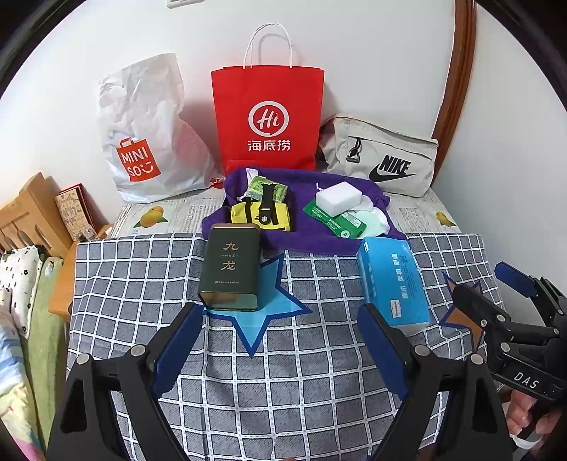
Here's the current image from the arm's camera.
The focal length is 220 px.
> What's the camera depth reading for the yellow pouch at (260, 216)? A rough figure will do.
16in
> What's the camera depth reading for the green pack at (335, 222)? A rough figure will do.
16in
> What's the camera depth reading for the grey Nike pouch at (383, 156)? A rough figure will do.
18in
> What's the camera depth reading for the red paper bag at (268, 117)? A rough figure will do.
16in
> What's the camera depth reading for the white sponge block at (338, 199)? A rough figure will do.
15in
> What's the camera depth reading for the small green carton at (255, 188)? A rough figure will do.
17in
